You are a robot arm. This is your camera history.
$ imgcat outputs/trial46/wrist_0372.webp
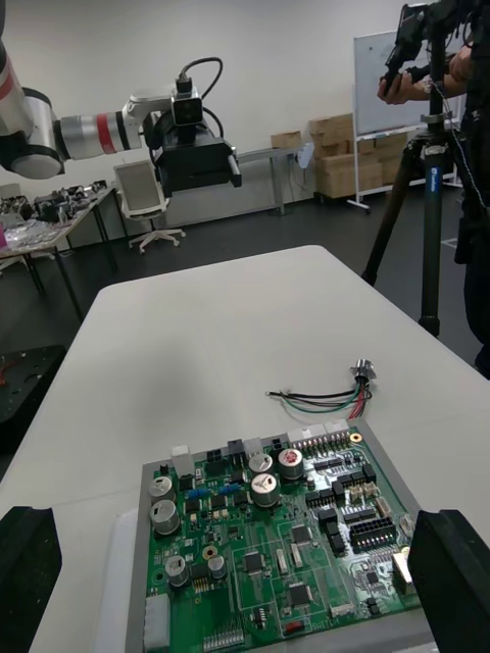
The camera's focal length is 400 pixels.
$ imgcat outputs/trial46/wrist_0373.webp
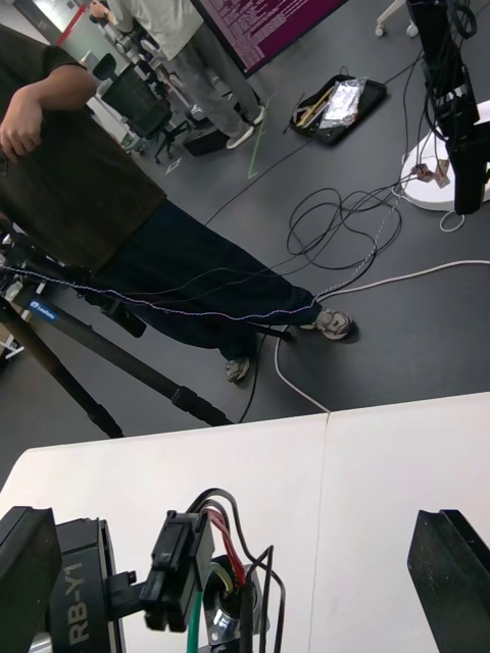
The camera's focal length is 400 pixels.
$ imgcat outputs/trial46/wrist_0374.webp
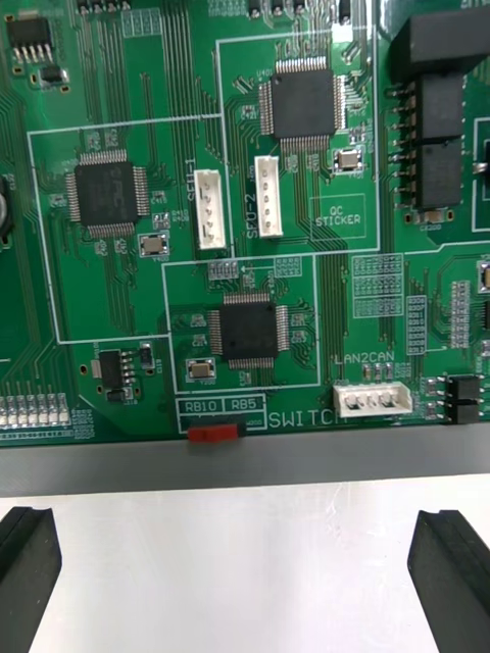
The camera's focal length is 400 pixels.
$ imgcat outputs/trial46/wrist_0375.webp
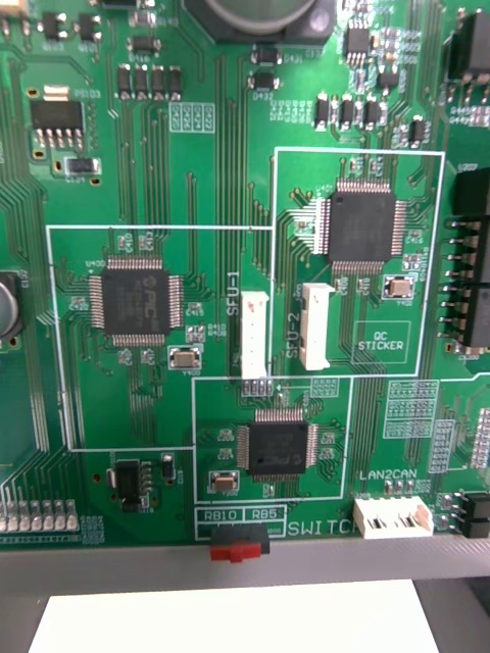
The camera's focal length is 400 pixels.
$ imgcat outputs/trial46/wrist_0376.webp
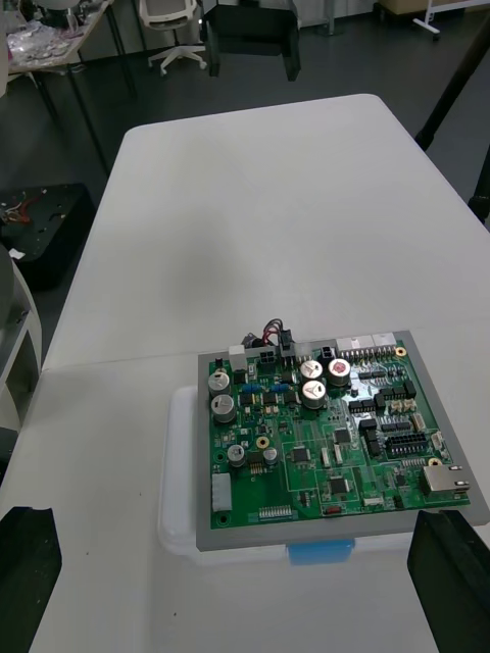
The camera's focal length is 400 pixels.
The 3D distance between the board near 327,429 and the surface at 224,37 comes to 47 centimetres.
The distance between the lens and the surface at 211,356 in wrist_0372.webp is 77 centimetres.
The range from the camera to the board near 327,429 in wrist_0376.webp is 31 centimetres.
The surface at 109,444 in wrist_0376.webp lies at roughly 47 centimetres from the camera.
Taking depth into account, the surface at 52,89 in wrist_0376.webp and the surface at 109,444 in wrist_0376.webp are 451 centimetres apart.
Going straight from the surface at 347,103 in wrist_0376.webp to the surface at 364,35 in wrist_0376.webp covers 367 centimetres.
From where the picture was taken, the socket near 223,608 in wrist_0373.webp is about 21 centimetres away.
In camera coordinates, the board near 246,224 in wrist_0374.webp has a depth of 7 centimetres.
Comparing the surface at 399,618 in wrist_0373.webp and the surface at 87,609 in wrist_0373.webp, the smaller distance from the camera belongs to the surface at 87,609 in wrist_0373.webp.
